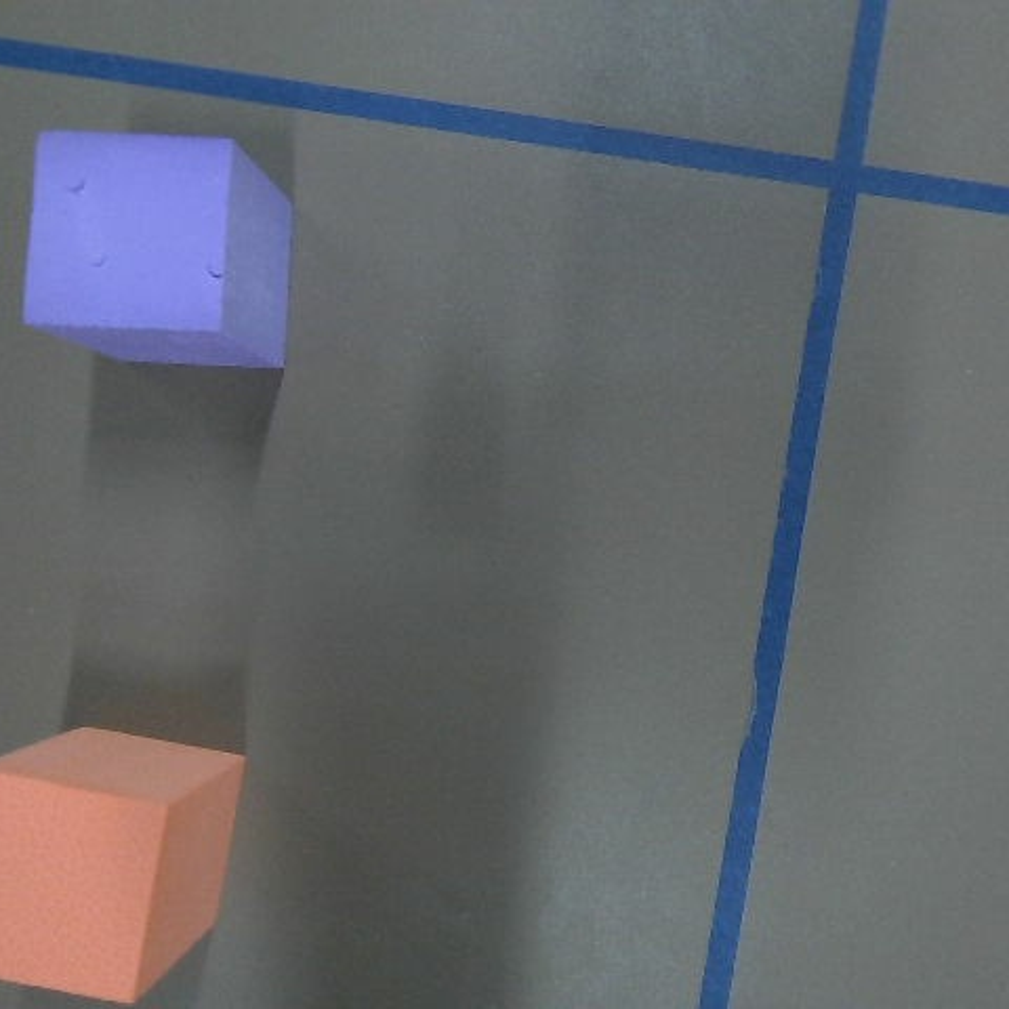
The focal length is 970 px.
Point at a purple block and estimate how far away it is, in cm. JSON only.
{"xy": [158, 263], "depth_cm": 29.6}
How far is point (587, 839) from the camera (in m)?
0.346
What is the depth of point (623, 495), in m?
0.350
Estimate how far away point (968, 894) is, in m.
0.342
